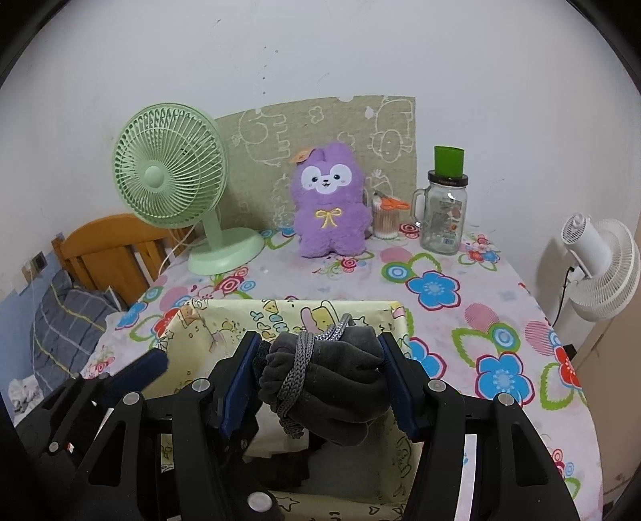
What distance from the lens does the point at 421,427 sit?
6.1 cm

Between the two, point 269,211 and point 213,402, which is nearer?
point 213,402

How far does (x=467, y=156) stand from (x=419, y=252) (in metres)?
0.26

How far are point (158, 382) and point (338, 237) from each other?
341 mm

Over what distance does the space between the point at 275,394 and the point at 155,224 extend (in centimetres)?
40.7

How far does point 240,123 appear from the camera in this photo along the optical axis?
0.44 metres

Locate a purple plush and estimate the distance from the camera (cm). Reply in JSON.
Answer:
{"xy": [329, 204], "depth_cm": 40.5}

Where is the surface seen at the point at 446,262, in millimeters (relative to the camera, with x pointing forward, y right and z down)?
(385, 221, -22)

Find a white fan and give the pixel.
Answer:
(601, 265)

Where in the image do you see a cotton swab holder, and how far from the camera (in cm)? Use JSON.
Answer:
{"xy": [387, 225], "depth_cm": 45.6}

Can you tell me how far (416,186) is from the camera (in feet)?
1.58

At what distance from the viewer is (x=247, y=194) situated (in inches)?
21.13

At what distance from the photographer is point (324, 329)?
0.655ft

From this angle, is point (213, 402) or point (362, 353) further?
point (362, 353)

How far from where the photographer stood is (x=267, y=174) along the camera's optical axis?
1.659 feet

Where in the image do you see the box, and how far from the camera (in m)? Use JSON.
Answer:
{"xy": [224, 321], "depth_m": 0.215}

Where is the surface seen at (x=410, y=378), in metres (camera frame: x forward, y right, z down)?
(0.080, 0.034, 0.038)

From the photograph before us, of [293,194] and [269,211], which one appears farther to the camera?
[269,211]

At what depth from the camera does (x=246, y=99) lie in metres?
0.41

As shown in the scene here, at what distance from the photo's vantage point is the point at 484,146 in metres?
0.40

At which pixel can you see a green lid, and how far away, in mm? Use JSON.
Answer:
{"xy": [449, 162], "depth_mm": 323}

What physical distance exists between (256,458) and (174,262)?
0.50m
